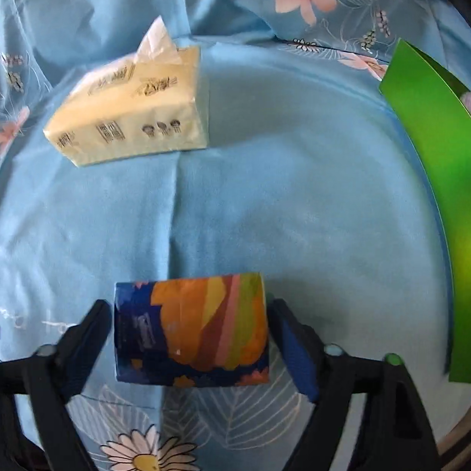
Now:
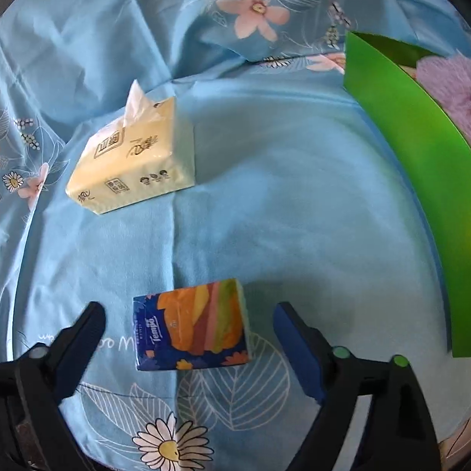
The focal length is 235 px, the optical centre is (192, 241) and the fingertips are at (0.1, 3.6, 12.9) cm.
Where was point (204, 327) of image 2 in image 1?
[216, 335]
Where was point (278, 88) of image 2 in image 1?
[311, 70]
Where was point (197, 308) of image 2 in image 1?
[207, 309]
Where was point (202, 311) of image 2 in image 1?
[214, 313]
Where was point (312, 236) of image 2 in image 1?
[339, 234]
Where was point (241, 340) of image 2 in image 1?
[264, 356]
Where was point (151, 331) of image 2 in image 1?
[140, 333]
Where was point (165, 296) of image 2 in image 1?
[162, 286]
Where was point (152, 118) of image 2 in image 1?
[171, 61]
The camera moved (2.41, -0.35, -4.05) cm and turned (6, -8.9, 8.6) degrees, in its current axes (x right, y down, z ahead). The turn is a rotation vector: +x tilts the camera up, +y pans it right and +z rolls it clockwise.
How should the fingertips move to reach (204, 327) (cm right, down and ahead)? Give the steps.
Match in image 1: (216, 335)
Lens distortion: small
Without the rotation = (216, 335) rotated by (-6, 8.9, -8.6) degrees = (273, 361)
Parallax in x = 273 - 204 = 69 px
Pixels from centre = 273 - 192 = 81 px
Depth = (focal length × move right - pixels from centre × move ahead) / parallax = (235 × 2.41 - 81 × (-4.05)) / 69 = (566.35 - (-328.05)) / 69 = 894.4 / 69 = 13.0 cm
Right of the camera ≈ 0.7 cm
Down from the camera ≈ 5.0 cm
Offset = (right, down, depth) - fingertips = (0.7, 5.0, 13.0) - (0.1, 3.6, 12.9) = (0.6, 1.4, 0.1) cm
Between the fingers? maybe
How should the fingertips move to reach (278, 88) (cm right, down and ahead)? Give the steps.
Match in image 1: (311, 70)
Lens distortion: too large to triangulate
Depth ≈ 20.4 cm
Right of the camera ≈ 9.4 cm
Down from the camera ≈ -16.8 cm
Offset = (right, down, depth) - fingertips = (9.4, -16.8, 20.4) - (0.1, 3.6, 12.9) = (9.3, -20.4, 7.5) cm
Between the fingers? no
